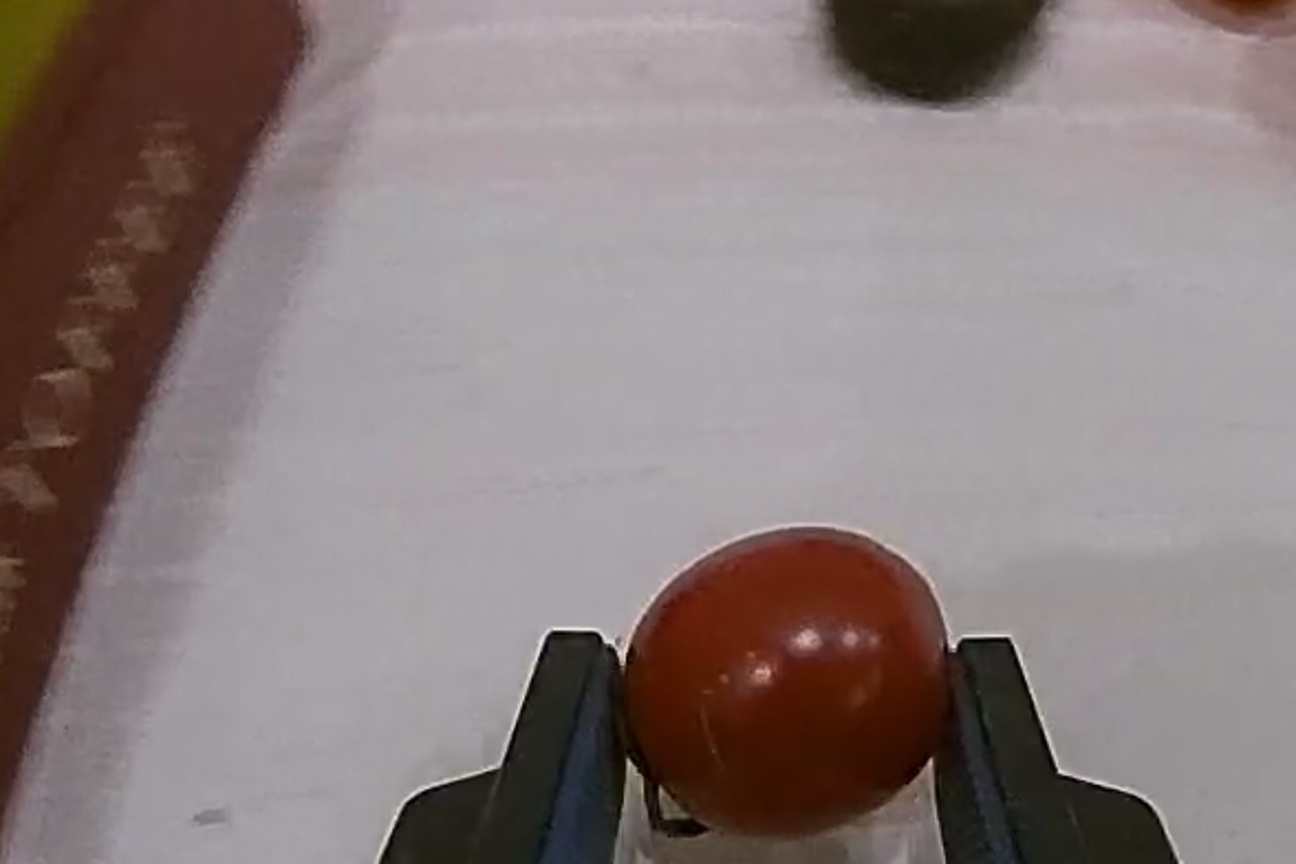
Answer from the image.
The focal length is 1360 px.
what depth is the red tomato located at <783, 682> at
In centimeters, please.
10.8
The red tomato located at <783, 682> width in centimeters?
2.8
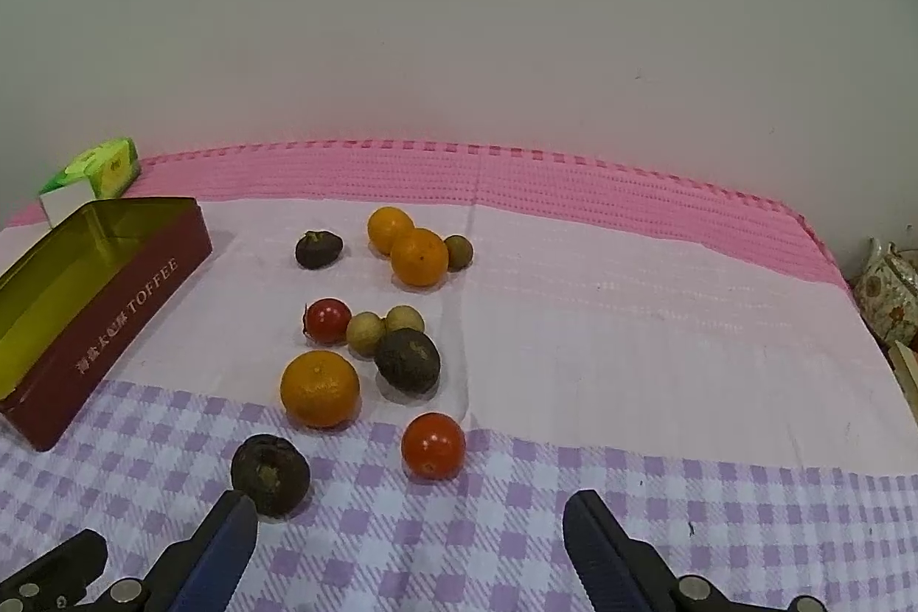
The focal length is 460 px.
what depth is the small oval orange fruit located at <321, 383> at
In centimeters, please.
22.5
The small oval orange fruit located at <321, 383> width in centimeters?
4.1
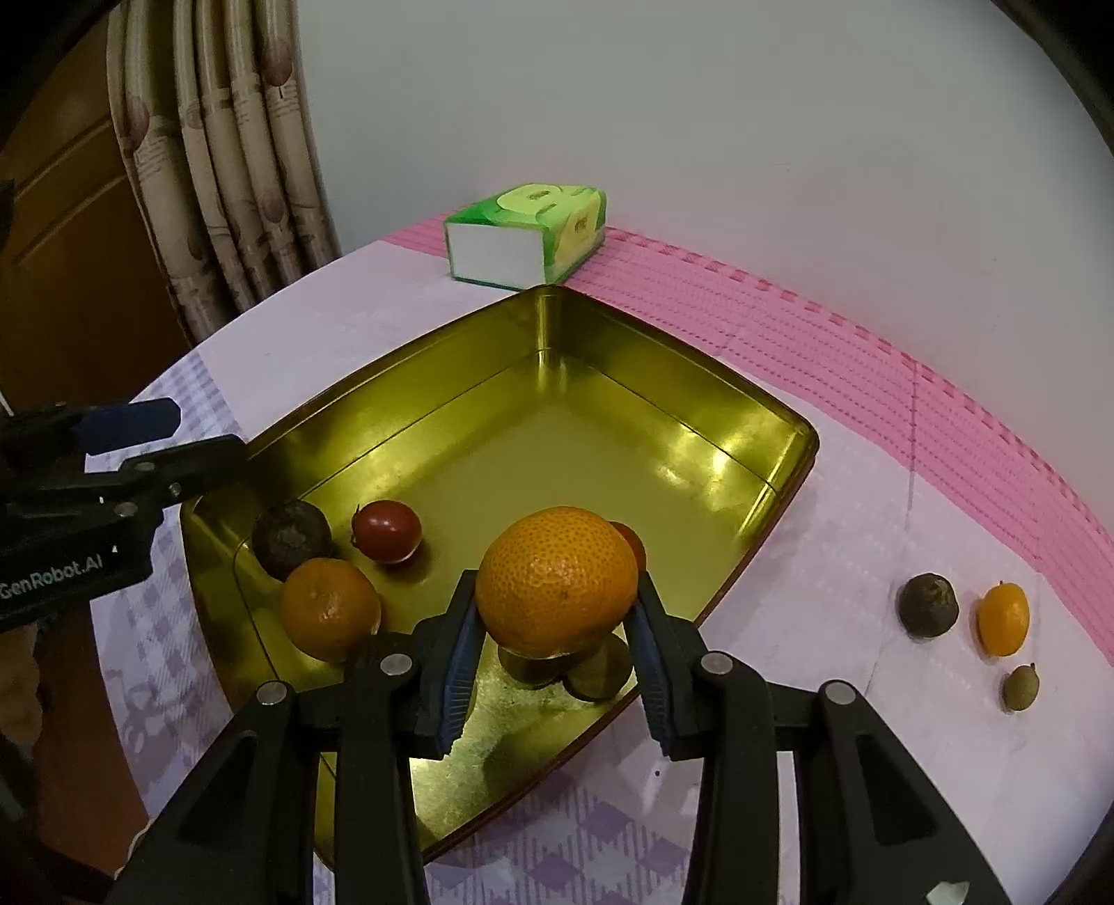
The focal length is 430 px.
what depth is the dark fruit located at <292, 532> at
In centimeters, please.
15.9
The orange located at <558, 576> width in centimeters?
3.9
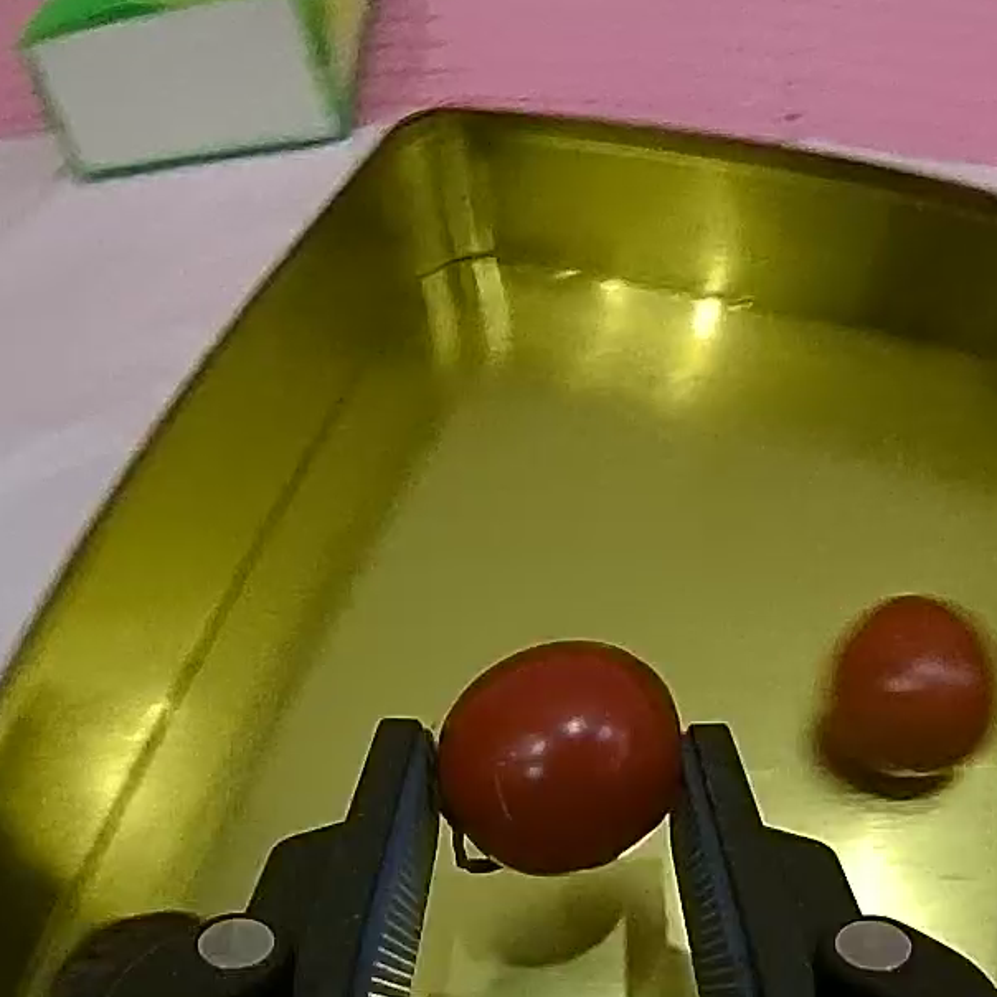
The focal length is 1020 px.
what depth is the red tomato located at <565, 741> at
In centimeters, please.
10.8
